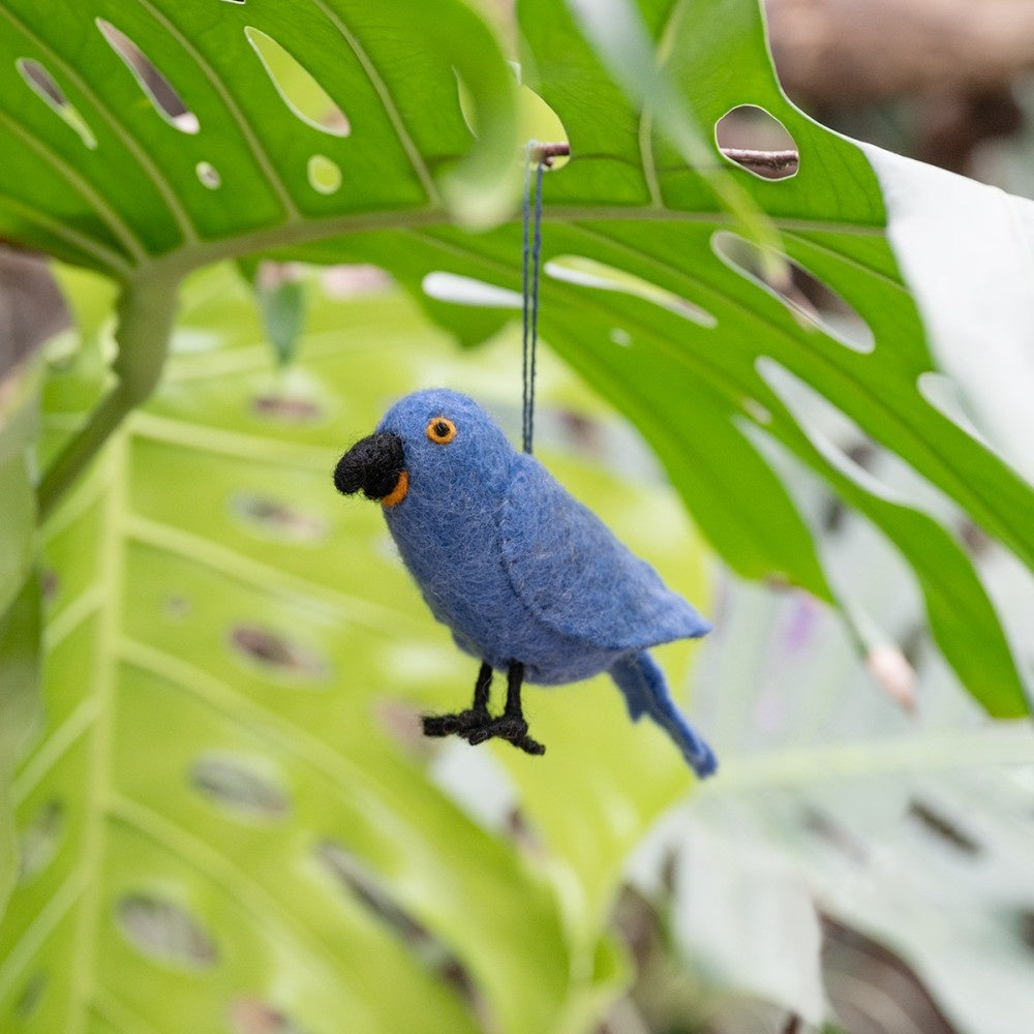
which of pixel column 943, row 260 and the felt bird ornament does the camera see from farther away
The felt bird ornament
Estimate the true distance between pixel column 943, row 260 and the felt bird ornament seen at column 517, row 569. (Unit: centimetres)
Around 11.0 centimeters
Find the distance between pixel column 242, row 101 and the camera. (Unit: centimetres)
Around 39.9 centimeters
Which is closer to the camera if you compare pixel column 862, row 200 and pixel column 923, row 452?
Pixel column 862, row 200
